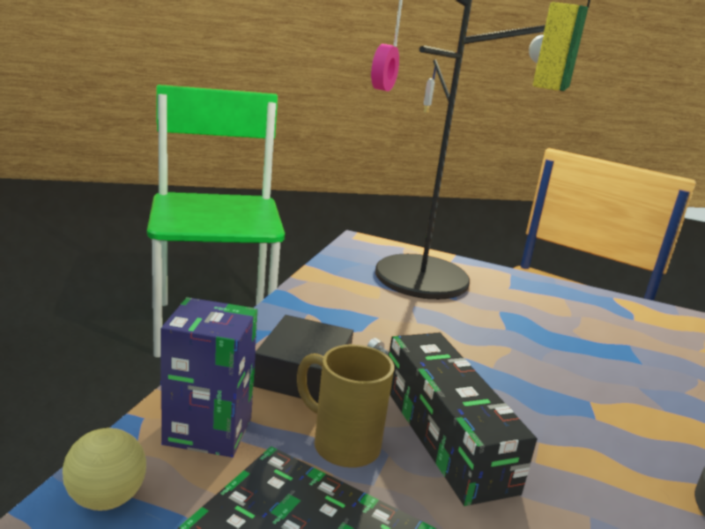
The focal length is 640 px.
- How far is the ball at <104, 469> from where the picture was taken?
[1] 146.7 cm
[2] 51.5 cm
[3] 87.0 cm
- 2
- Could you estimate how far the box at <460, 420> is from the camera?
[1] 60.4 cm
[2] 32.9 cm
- 1
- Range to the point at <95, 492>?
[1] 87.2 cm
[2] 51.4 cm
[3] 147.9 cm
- 2
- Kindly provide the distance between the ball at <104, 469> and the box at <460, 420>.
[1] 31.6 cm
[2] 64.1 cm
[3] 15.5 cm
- 1
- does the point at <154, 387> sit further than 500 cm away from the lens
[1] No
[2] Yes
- 1
